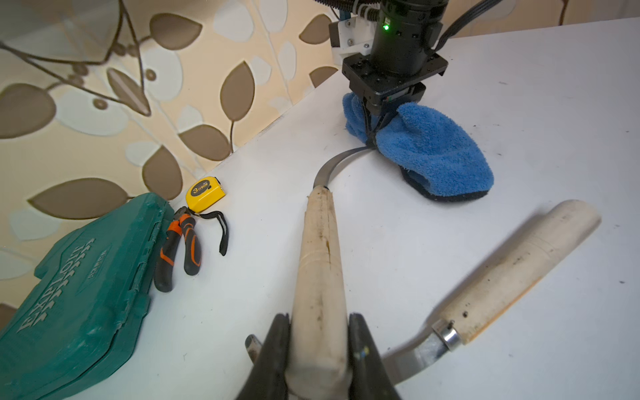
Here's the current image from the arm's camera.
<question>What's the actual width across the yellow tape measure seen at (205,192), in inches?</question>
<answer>2.3 inches</answer>
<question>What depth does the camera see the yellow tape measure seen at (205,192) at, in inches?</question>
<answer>14.2 inches</answer>
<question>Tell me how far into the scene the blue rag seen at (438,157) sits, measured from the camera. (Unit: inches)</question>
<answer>8.6 inches</answer>
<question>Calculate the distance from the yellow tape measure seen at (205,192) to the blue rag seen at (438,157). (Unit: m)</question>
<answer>0.332 meters</answer>
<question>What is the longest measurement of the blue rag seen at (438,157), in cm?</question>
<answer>12.5 centimeters</answer>
